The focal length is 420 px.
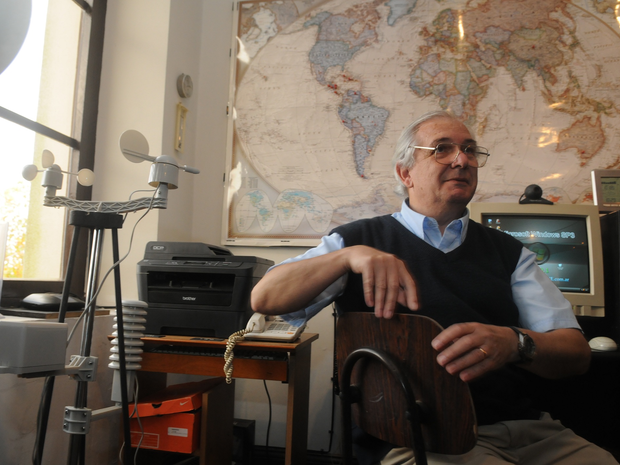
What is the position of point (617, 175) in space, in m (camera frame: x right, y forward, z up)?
(1.36, 1.90, 0.25)

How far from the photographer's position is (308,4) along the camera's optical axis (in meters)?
2.52

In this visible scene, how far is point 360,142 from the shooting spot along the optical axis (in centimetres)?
237

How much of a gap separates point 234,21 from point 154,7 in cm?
52

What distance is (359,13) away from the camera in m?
2.47

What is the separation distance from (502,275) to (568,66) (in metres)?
1.65

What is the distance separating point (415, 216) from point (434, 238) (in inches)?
3.4

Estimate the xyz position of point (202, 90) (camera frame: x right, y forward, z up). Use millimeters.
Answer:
(-657, 2560, 871)

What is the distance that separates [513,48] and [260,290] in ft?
6.89

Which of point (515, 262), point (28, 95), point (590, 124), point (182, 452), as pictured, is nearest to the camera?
point (515, 262)

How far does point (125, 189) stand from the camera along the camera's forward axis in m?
2.14

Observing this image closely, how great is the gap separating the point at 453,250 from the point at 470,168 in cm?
27

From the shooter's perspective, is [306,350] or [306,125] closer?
[306,350]

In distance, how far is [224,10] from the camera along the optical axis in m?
2.61

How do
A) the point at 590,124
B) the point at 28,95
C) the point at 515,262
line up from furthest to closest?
the point at 590,124
the point at 28,95
the point at 515,262

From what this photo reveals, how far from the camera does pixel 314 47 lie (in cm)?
248

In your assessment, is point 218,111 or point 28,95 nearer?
point 28,95

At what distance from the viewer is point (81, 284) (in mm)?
2062

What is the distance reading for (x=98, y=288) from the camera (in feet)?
3.36

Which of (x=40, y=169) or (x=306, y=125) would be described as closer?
(x=40, y=169)

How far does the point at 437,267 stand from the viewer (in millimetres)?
1161

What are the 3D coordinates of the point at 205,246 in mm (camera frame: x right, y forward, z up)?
(-424, 1686, -55)
